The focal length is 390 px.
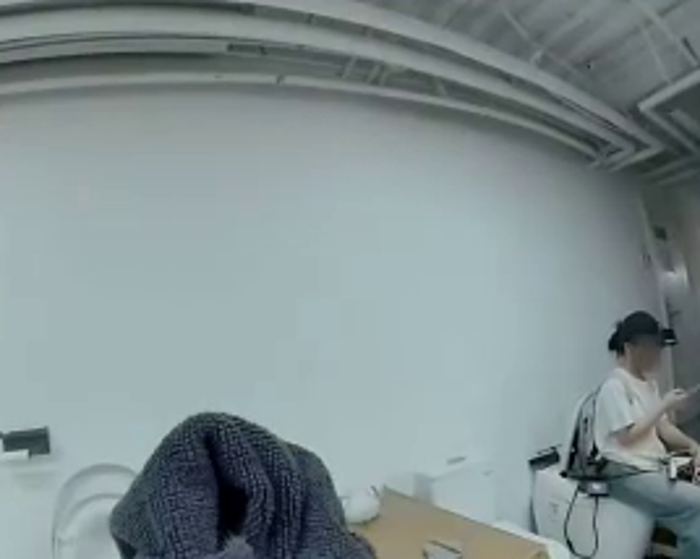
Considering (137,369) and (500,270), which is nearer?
(137,369)

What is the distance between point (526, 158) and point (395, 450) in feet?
6.638

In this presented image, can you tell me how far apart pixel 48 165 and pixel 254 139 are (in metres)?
0.829

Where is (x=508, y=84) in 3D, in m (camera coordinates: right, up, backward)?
(0.844, 1.038, -2.094)

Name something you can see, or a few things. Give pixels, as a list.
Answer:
- seated person (649, 458)

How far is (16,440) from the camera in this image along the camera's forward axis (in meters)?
0.869

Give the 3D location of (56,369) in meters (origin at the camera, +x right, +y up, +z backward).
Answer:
(-0.962, -0.257, -1.047)

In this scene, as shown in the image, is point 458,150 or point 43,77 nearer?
point 43,77

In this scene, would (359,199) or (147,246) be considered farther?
(359,199)

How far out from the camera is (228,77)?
62.52 inches

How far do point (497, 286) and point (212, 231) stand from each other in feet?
4.747

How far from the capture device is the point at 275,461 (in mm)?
86

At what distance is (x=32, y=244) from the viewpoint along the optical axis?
3.692 ft

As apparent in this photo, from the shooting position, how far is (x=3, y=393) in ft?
3.077

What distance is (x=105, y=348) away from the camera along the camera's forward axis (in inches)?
45.14

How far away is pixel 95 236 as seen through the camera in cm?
124.0

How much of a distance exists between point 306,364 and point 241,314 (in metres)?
0.314

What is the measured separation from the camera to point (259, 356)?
1397mm
